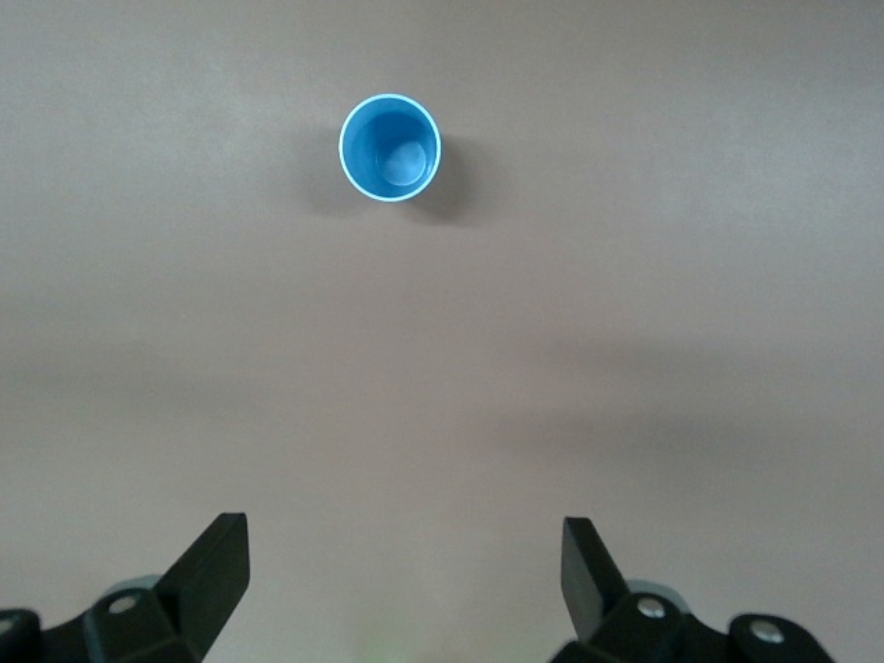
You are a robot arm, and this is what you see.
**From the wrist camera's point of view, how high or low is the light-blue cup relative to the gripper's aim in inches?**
7.9 in up

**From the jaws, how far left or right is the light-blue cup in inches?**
1.4 in left

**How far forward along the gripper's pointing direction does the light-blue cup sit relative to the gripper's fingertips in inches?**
14.3 in

